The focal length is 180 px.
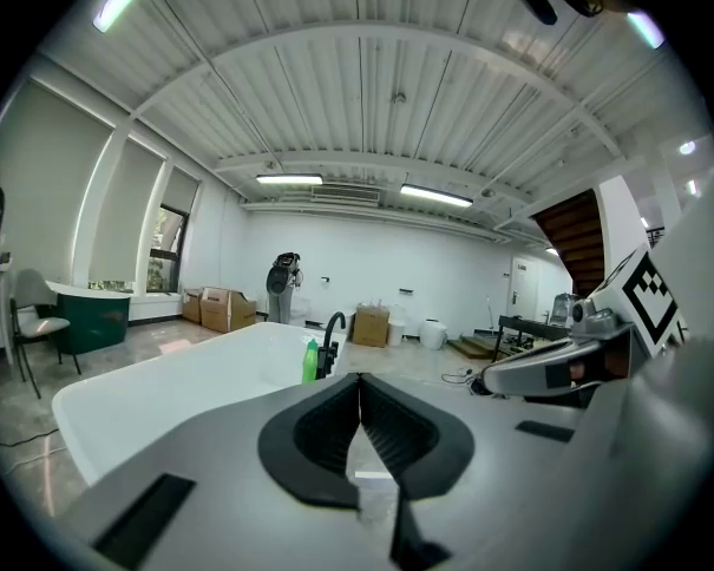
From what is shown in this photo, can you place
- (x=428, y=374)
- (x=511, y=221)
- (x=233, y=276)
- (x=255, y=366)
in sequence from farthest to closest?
1. (x=233, y=276)
2. (x=511, y=221)
3. (x=428, y=374)
4. (x=255, y=366)

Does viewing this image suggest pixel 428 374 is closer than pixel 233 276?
Yes

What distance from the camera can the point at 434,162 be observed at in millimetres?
2128

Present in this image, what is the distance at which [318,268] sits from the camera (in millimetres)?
3741

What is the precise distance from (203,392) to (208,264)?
3173 millimetres

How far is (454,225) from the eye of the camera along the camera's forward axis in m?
3.233

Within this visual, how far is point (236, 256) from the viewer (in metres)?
3.573

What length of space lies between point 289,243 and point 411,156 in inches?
115.00

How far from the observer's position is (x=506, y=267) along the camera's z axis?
3.619 metres

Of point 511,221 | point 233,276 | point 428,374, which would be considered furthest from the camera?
point 233,276

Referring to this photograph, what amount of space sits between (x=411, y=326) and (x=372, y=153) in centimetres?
321.1

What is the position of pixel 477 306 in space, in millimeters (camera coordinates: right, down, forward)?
(2737, 461, 3603)

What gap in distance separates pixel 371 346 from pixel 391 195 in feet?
9.208

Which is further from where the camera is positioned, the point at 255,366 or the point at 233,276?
the point at 233,276

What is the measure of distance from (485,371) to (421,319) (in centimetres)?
376.6

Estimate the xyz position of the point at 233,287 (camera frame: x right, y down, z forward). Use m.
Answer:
(-2.780, 0.030, 3.535)

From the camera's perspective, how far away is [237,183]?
2955 mm

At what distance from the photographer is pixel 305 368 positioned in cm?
43.1

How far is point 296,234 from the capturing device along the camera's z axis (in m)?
3.776

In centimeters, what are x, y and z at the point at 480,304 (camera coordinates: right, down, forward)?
(283.6, 43.6, 360.1)

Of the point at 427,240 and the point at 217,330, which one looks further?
the point at 427,240

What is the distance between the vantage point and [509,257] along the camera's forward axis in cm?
362.5

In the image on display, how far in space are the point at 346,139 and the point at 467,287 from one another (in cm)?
364.9
